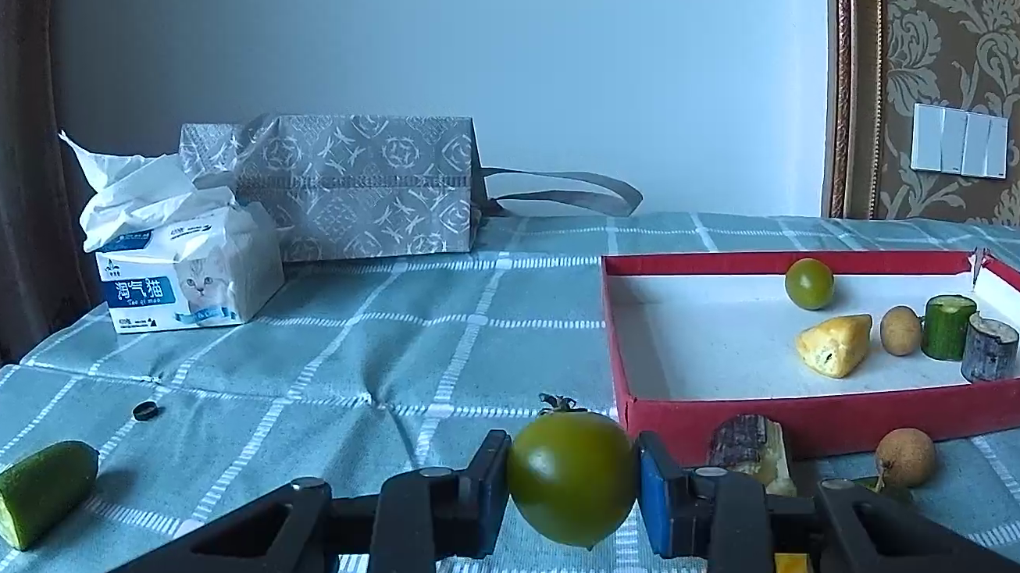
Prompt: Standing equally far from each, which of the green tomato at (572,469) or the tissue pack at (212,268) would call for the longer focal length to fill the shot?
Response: The green tomato.

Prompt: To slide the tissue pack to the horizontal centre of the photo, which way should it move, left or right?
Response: Right.

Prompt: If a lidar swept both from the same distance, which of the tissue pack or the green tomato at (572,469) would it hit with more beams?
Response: The tissue pack.

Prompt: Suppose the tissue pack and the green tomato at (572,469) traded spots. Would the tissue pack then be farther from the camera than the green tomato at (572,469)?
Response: No.

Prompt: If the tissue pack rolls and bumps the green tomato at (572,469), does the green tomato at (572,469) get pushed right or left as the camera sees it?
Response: Right.

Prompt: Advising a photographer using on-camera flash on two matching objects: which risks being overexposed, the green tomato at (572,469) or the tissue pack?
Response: The green tomato.

